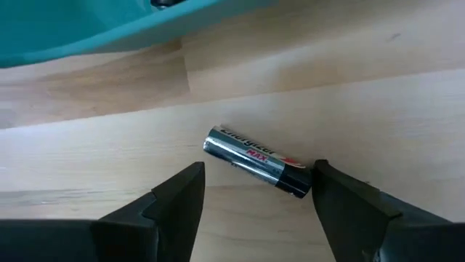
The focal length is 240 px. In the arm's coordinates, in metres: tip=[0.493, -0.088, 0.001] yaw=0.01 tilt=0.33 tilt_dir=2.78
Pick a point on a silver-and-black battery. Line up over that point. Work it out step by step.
Silver-and-black battery: pixel (256, 161)
Spot straight below the gripper: (257, 172)
Gap right in the image ≈ 0.002 m
Gap up in the image ≈ 0.010 m
Image right, in the arm's axes = (cos(yaw), sin(yaw)) = (cos(0.01), sin(0.01)) = (1.000, 0.010)
Image up, in the arm's axes = (-sin(yaw), cos(yaw)) = (-0.010, 1.000)
Move = gap right · image right + gap up · image up = 0.002 · (1.000, 0.010) + 0.010 · (-0.010, 1.000) = (0.002, 0.010) m
Goal = tip + move = (0.493, -0.088) + (0.002, 0.010) = (0.495, -0.078) m
Length of the move = √(0.002² + 0.010²) = 0.010 m
Lined up already (within 0.02 m)? 0.010 < 0.02, so yes
